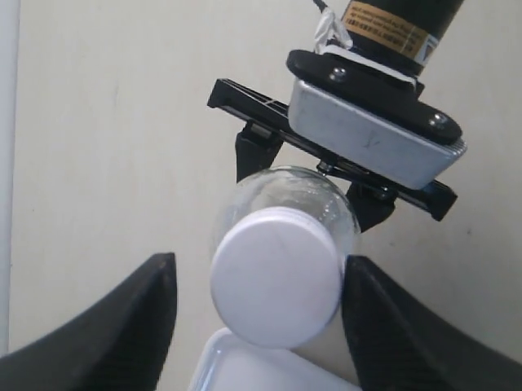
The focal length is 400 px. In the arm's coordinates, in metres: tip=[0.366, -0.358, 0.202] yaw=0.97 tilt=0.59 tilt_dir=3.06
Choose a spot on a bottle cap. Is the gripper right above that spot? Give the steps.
Bottle cap: at (276, 285)
Going straight down, the gripper lands at: (264, 284)
Error right in the picture: about 0.004 m
Error up in the picture: about 0.000 m
Picture right, in the arm's axes = (cos(yaw), sin(yaw)) = (cos(0.97), sin(0.97)) = (0.565, 0.825)
Picture up, in the arm's axes = (-sin(yaw), cos(yaw)) = (-0.825, 0.565)
Move = error right * picture right + error up * picture up = 0.004 * (0.565, 0.825) + 0.000 * (-0.825, 0.565) = (0.002, 0.003) m
Goal = tip + move = (0.366, -0.358) + (0.002, 0.003) = (0.368, -0.355) m
Distance to move = sqrt(0.002^2 + 0.003^2) = 0.004 m
Lined up (within 0.02 m)? 0.004 < 0.02, so yes
